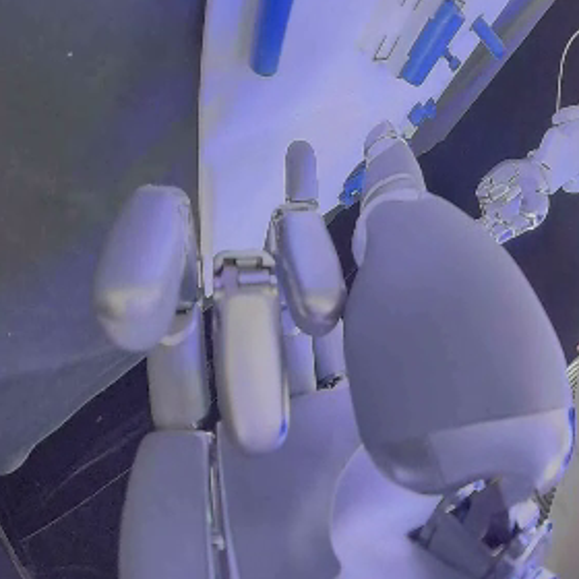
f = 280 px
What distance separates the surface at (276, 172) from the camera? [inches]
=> Approximately 8.9 inches.
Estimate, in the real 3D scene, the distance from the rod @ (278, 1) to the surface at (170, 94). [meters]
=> Approximately 0.059 meters.
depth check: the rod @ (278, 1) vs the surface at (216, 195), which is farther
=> The surface at (216, 195).
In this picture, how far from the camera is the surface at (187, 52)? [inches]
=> Approximately 3.8 inches.
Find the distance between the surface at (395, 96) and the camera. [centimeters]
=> Approximately 24.2 centimeters.
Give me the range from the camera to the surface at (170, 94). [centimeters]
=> Approximately 10.9 centimeters.
